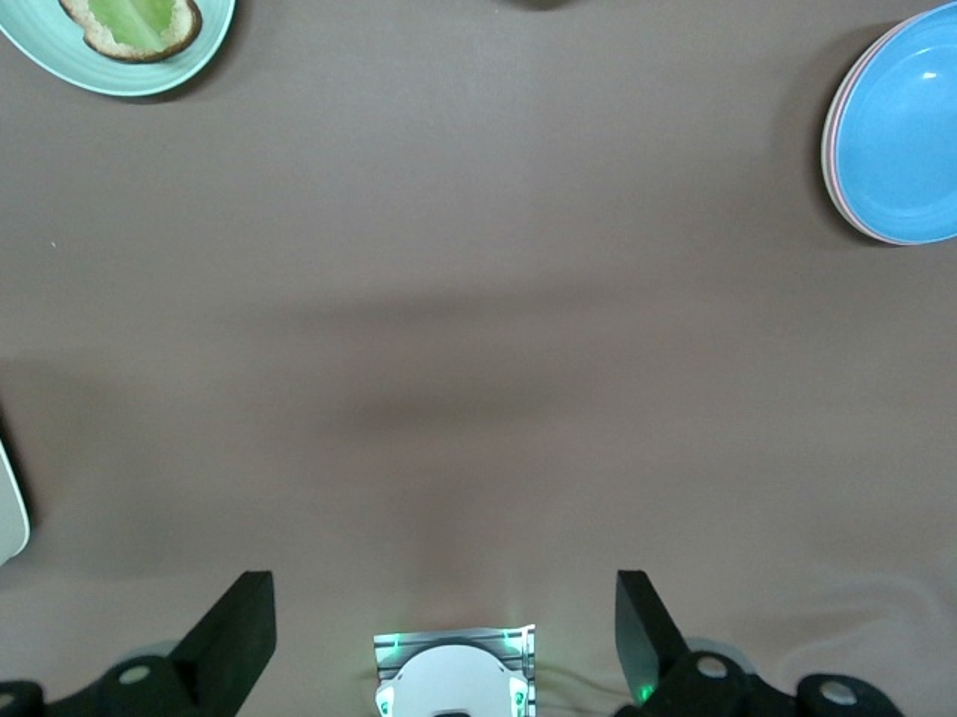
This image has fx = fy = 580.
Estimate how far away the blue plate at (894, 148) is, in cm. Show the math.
Physical size ~ 17.8 cm
Edges: (895, 36), (895, 242)
Apparent size = 242 - 36 = 206 px
Depth = focal length * physical size / apparent size = 580 * 17.8 / 206 = 50.1 cm
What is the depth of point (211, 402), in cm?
58.0
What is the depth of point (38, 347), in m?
0.551
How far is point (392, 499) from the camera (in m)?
0.630
